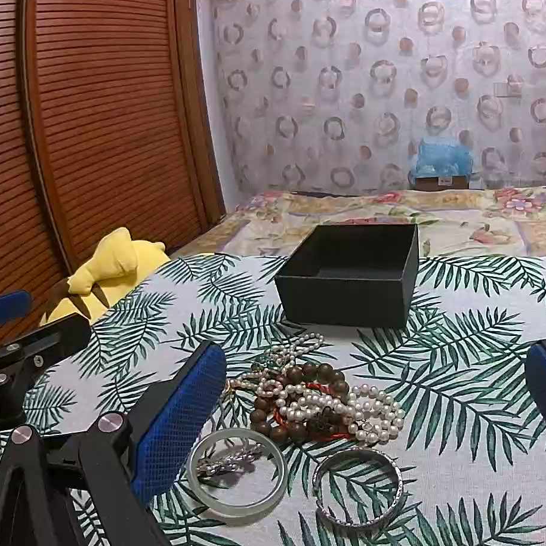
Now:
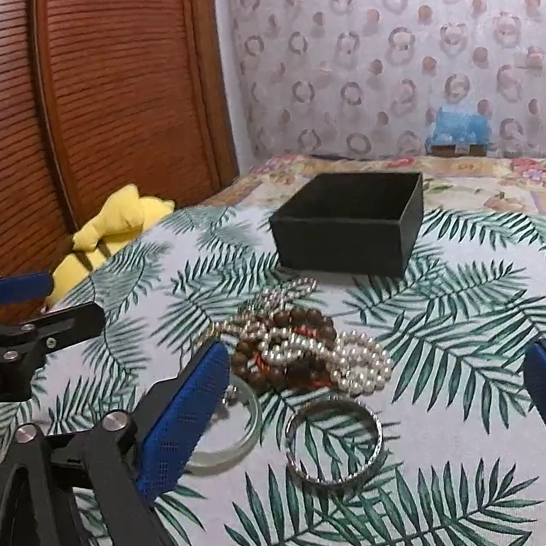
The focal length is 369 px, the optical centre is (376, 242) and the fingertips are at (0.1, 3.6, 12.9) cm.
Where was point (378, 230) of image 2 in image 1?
[381, 286]
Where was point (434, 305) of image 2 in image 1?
[437, 355]
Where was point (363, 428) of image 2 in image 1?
[382, 474]
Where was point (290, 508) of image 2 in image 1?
out of view
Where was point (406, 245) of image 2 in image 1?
[407, 298]
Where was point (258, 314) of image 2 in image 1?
[271, 371]
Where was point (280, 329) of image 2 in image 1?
[295, 385]
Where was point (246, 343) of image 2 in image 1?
[264, 399]
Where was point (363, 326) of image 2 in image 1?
[372, 379]
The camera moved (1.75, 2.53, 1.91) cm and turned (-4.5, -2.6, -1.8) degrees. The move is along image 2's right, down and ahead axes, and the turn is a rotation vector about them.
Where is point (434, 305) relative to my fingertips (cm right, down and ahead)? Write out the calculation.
Match in image 1: (437, 355)
Lens distortion: too large to triangulate
Depth ≈ 29.8 cm
Right of the camera = (x − centre x) × depth ÷ focal length = (434 − 376) × 29.8 ÷ 369 = 4.7 cm
Down from the camera = (y − centre y) × depth ÷ focal length = (305 − 242) × 29.8 ÷ 369 = 5.1 cm
Offset = (right, down, depth) − fingertips = (4.7, 5.1, 29.8) − (0.1, 3.6, 12.9) = (4.6, 1.5, 16.9) cm
Would the fingertips close on that exact spot? no
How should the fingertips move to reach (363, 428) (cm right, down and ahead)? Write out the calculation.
Match in image 1: (382, 474)
Lens distortion: significant, but it mostly cancels in the depth
With the camera's turn undone = (382, 474) rotated by (4.5, 2.6, 1.8) degrees = (392, 436)
Disparity in x = 392 − 363 = 29 px
Pixels from centre = 392 − 376 = 16 px
Depth = (focal length × move right − pixels from centre × move ahead) ÷ disparity = (369 × 1.75 − 16 × 1.91) ÷ 29 = (645.75 − 30.56) ÷ 29 = 615.19 ÷ 29 = 21.2 cm
Right of the camera ≈ -0.9 cm
Down from the camera ≈ 11.7 cm
Offset = (right, down, depth) − fingertips = (-0.9, 11.7, 21.2) − (0.1, 3.6, 12.9) = (-1.0, 8.1, 8.3) cm
Would the fingertips close on that exact spot? no
